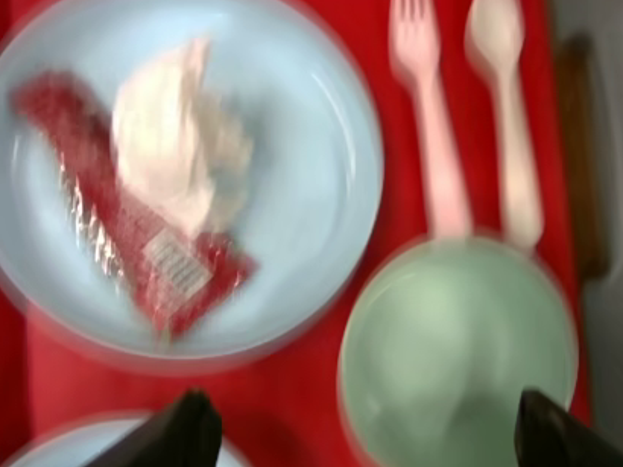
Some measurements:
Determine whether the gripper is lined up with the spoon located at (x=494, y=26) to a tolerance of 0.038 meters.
No.
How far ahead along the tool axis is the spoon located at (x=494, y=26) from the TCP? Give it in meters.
0.247 meters along the approach axis.
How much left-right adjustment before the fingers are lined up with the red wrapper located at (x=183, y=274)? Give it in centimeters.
From here, 9.0 centimeters to the left.
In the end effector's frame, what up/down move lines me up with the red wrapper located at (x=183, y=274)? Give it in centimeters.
It's 4.8 centimeters down.
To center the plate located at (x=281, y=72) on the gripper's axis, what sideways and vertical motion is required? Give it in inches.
The gripper should go 1.8 inches to the left and 1.5 inches up.
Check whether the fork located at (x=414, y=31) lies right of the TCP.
Yes.
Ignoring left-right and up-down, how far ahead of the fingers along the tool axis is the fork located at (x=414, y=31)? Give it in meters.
About 0.234 meters along the axis.
